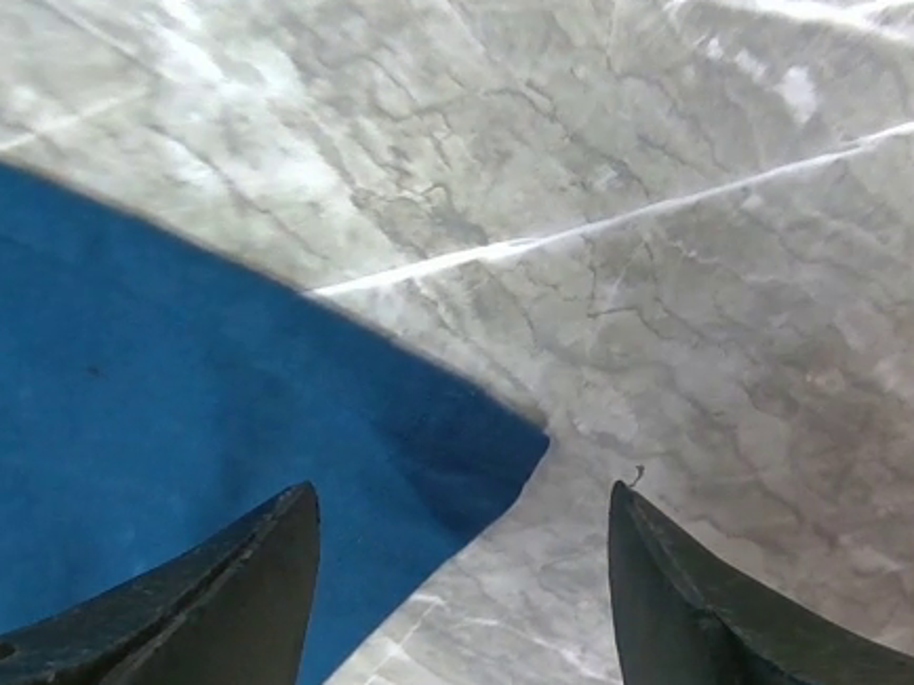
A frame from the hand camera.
### gap between jaw tips and the cloth near (47, 395)?
0.093 m.

